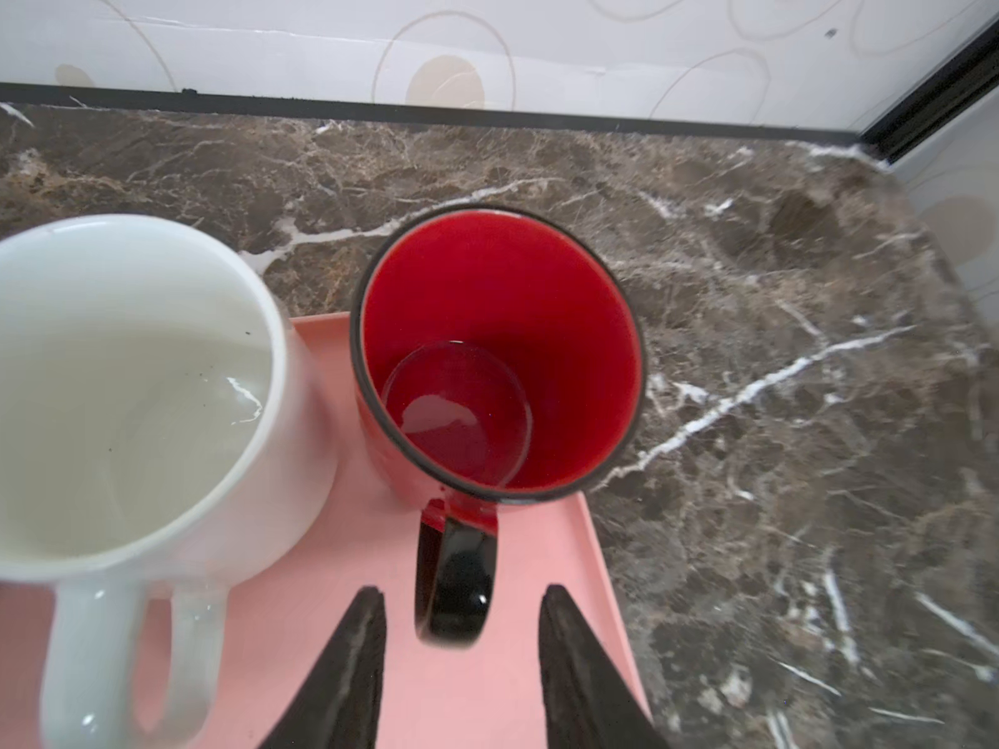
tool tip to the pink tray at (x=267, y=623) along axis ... 4.0 centimetres
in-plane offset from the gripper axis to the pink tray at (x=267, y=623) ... 7.0 centimetres left, then 5.9 centimetres down
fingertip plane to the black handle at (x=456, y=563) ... 1.1 centimetres
